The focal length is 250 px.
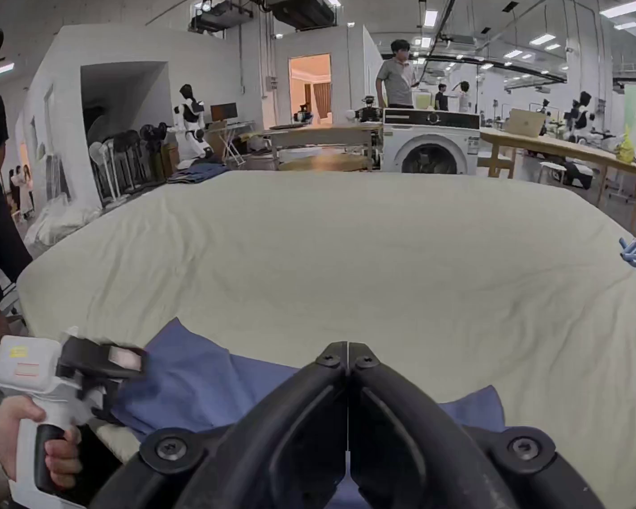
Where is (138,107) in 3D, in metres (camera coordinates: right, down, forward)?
(-3.935, -2.938, 3.941)

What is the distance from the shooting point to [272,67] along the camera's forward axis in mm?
5220

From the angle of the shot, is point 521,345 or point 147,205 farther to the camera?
point 147,205

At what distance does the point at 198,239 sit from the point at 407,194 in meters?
0.62

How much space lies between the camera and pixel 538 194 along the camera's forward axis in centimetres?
69.9

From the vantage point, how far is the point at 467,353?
0.843 ft

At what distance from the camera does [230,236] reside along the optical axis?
22.87 inches

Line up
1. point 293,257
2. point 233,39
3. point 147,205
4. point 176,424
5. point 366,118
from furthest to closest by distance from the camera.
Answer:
point 233,39 → point 366,118 → point 147,205 → point 293,257 → point 176,424

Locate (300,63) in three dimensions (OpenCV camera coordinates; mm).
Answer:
(-587, -4880, 5340)

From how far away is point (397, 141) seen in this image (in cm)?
133.2

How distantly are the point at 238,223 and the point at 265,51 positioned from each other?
646.7 centimetres

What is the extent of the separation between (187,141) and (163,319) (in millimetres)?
3999

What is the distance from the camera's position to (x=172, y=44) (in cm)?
328.5

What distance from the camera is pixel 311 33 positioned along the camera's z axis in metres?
4.67

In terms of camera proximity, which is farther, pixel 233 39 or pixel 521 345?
pixel 233 39

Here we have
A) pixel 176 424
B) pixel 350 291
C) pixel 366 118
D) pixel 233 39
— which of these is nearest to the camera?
pixel 176 424

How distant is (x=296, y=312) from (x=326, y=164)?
171.4cm

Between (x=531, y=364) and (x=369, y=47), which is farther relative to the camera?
(x=369, y=47)

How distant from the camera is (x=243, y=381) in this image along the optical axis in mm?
258

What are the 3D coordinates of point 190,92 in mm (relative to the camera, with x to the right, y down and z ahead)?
(-2015, -2360, 3047)

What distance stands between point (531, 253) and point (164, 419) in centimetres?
66.7

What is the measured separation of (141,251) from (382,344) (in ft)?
1.92

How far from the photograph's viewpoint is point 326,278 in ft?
1.37
